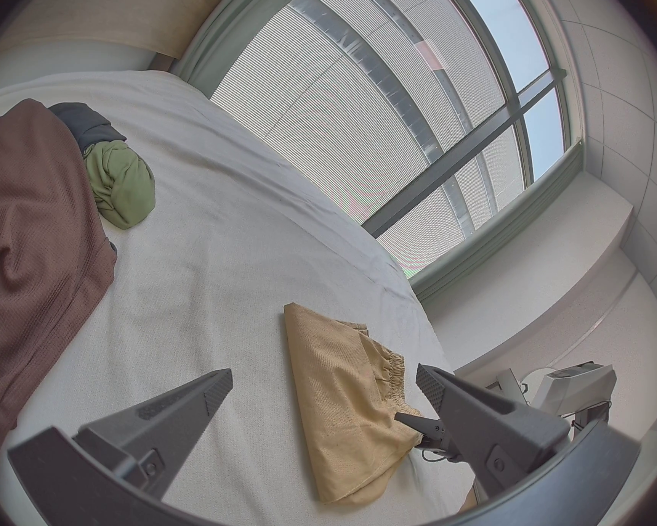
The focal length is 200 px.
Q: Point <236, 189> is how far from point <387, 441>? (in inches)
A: Approximately 20.8 inches.
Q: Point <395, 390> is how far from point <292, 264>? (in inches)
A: Approximately 12.1 inches.
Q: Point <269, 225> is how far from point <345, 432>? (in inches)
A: Approximately 15.1 inches.
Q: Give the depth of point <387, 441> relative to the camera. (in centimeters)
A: Roughly 20.5 centimeters.
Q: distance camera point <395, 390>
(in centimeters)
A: Looks like 30.8 centimeters.
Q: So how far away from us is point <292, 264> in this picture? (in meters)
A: About 0.382 meters from the camera.
